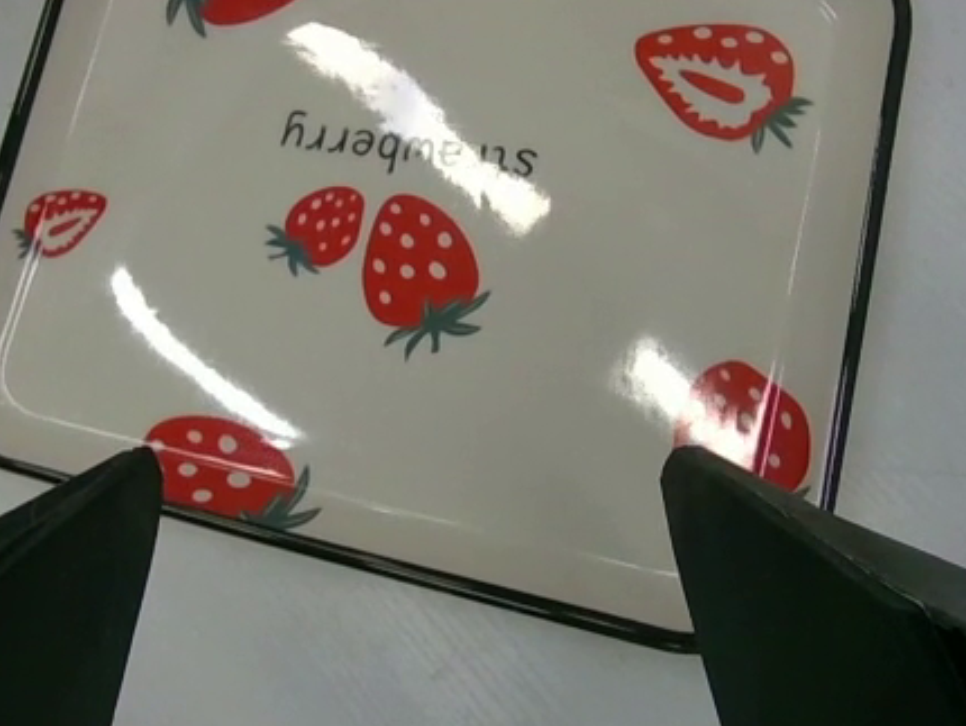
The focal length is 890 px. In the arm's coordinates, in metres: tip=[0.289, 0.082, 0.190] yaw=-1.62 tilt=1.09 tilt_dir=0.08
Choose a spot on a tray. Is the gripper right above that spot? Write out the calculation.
Tray: pixel (409, 212)
Spot straight below the gripper: (530, 488)
Error right in the picture ≈ -0.045 m
Error up in the picture ≈ 0.107 m
Picture right, in the arm's axes = (cos(yaw), sin(yaw)) = (cos(-1.62), sin(-1.62)) = (-0.049, -0.999)
Picture up, in the arm's axes = (-sin(yaw), cos(yaw)) = (0.999, -0.049)
Move = error right × picture right + error up × picture up = -0.045 × (-0.049, -0.999) + 0.107 × (0.999, -0.049) = (0.109, 0.040) m
Target = tip + move = (0.289, 0.082) + (0.109, 0.040) = (0.398, 0.122) m
Length of the move = √(0.109² + 0.040²) = 0.116 m
Lined up (within 0.02 m)? 0.116 ≥ 0.02, so no
